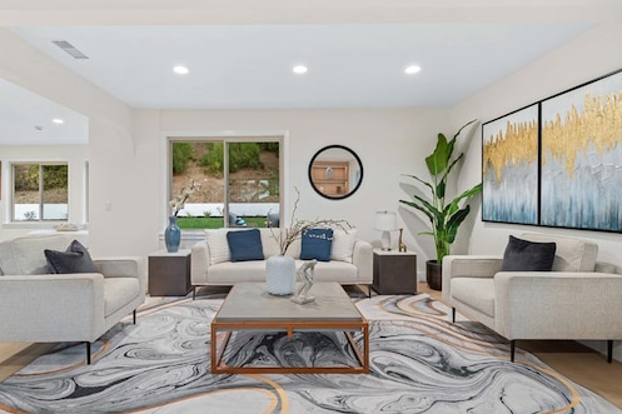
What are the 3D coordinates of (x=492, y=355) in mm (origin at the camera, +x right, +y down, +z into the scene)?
(1296, 1072, 2914)

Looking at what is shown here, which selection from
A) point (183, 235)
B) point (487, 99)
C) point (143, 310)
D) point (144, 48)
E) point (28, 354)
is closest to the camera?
point (28, 354)

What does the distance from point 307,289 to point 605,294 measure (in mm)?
1997

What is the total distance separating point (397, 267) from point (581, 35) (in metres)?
2.82

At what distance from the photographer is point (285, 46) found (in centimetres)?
325

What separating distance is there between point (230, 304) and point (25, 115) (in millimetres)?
5340

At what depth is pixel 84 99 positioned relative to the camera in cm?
400

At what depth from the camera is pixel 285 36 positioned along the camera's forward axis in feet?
10.00

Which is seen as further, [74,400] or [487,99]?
[487,99]

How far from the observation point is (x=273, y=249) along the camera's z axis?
4.84 m

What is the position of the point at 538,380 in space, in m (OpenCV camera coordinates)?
(1.41, 1.09, 2.55)

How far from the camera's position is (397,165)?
560 centimetres

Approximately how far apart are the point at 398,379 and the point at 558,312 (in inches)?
47.0

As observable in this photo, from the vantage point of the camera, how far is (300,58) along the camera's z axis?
3.54m

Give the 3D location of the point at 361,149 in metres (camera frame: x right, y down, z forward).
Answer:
(0.69, -0.82, 5.57)

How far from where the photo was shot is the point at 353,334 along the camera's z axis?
3.28m

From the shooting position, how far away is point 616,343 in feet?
9.62

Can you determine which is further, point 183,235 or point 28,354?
point 183,235

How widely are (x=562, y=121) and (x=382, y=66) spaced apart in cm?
161

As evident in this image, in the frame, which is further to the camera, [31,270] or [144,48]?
[144,48]

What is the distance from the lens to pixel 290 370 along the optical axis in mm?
2507

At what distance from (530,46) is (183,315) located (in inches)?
156

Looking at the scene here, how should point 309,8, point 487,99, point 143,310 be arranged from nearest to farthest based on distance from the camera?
point 309,8 → point 143,310 → point 487,99
